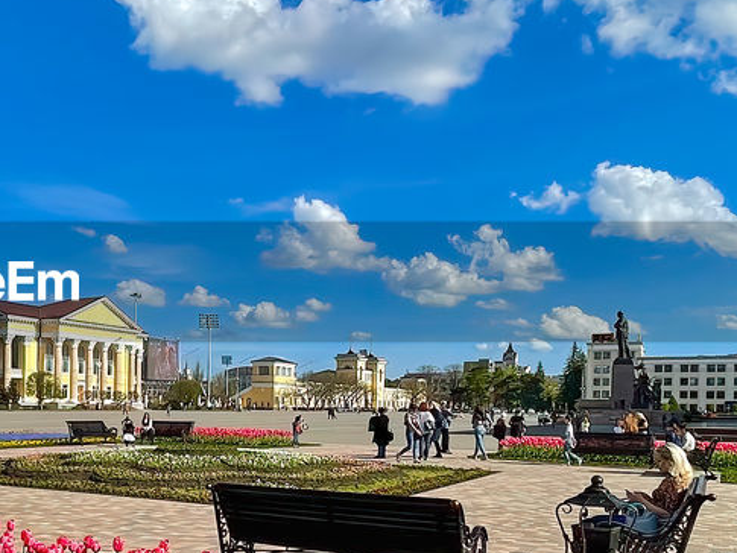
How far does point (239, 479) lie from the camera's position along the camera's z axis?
718 inches

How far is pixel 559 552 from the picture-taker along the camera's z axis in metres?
11.2

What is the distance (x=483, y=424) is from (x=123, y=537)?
19422mm

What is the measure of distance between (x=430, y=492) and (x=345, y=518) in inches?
356

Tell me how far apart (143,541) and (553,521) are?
578 centimetres

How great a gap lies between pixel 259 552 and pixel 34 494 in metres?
6.92

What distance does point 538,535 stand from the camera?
40.9 ft

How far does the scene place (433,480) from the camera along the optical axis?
19.4 m

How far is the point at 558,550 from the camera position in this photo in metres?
11.3

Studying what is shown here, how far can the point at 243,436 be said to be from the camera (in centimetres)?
3317

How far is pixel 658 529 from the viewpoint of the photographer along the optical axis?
905 centimetres

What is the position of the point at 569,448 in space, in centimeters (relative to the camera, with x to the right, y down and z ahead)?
(465, 420, 2577)

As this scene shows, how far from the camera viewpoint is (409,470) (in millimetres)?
22107

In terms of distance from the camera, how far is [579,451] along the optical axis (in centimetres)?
2708

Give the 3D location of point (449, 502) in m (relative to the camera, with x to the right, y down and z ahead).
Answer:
(0.56, 1.72, 7.90)

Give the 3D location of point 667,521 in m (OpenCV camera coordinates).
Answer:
(2.44, 2.08, 9.14)

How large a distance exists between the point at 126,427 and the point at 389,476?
12281 millimetres

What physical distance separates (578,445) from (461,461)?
3.01 metres
